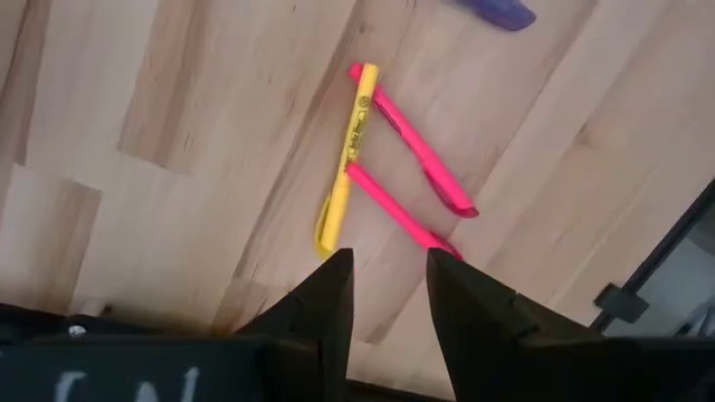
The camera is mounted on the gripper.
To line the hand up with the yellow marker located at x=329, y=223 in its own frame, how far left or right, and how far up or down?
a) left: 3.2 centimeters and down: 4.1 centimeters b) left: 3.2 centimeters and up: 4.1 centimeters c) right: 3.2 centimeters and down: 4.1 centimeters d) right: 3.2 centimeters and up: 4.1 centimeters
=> a)
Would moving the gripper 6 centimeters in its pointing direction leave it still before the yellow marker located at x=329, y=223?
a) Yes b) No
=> a)
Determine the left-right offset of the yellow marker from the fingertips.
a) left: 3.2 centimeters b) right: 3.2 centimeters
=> a)
